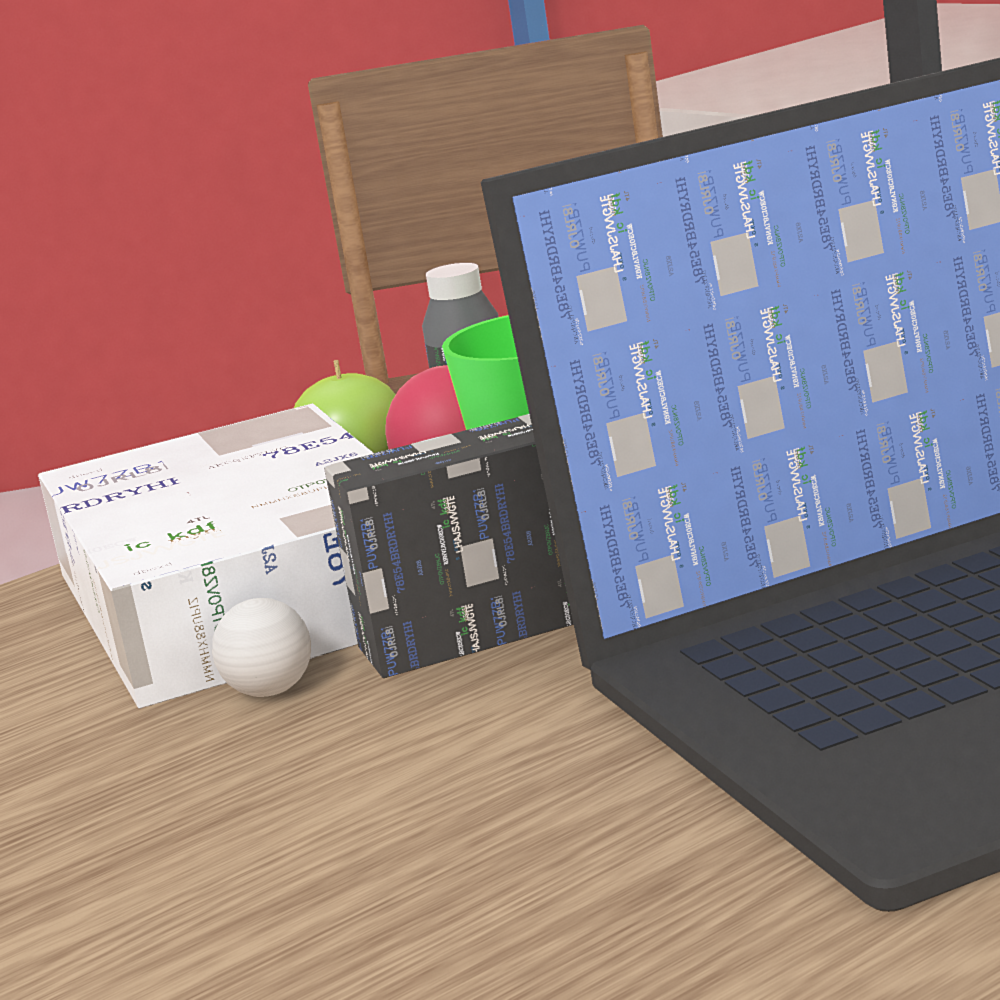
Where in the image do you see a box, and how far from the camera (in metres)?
[203, 543], 0.939 metres

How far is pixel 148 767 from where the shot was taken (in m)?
0.87

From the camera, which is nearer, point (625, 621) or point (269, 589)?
point (625, 621)

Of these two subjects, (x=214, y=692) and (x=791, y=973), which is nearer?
(x=791, y=973)

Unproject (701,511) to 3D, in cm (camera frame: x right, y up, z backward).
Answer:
(8.4, -0.5, -87.6)

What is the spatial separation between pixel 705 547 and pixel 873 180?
0.561ft

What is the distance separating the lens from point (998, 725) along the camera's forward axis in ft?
2.50

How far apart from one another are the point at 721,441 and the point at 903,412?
0.09 metres

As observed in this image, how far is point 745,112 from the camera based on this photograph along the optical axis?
9.831 ft

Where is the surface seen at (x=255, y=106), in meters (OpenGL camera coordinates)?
(-0.443, 0.713, -3.805)

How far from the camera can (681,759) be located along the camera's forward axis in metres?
0.80

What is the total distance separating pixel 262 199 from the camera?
12.671 feet

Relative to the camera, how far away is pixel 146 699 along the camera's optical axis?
0.92 meters

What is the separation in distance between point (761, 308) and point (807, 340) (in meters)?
0.03

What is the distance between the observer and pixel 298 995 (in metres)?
0.69

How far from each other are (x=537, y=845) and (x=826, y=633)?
0.562 feet

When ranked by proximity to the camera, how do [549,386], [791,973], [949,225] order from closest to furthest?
[791,973] < [549,386] < [949,225]

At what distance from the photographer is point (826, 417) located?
0.89 m
